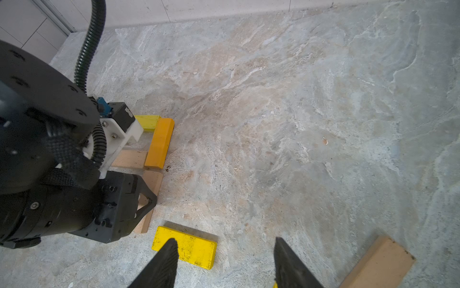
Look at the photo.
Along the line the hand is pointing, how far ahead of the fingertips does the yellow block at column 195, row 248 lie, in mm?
82mm.
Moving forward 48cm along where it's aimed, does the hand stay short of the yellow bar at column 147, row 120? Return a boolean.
False
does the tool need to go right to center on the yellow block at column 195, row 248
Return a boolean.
False
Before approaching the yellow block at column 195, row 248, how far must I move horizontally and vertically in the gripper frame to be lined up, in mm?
39mm left, 122mm down.
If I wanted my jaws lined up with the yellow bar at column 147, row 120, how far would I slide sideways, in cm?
15.5cm left.
